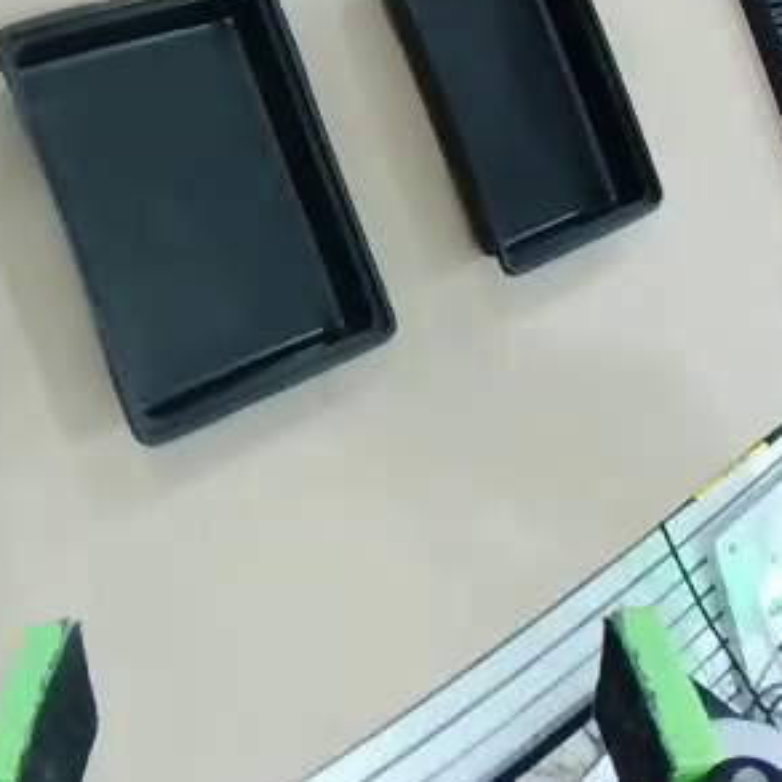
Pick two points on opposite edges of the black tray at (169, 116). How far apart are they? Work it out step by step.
True size ~ 18.9 cm
Edge pixels: (128, 1), (269, 393)
Size in pixels = sqrt((269 - 128)**2 + (393 - 1)**2) = 417 px
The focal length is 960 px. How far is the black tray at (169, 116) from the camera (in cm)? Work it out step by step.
Distance from the camera = focal length * true size / size in pixels = 960 * 18.9 / 417 = 43.5 cm
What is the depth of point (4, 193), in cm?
40.2
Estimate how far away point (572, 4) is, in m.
0.55
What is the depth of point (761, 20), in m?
0.65
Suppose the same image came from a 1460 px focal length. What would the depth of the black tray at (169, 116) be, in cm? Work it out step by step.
Distance from the camera = focal length * true size / size in pixels = 1460 * 18.9 / 417 = 66.2 cm
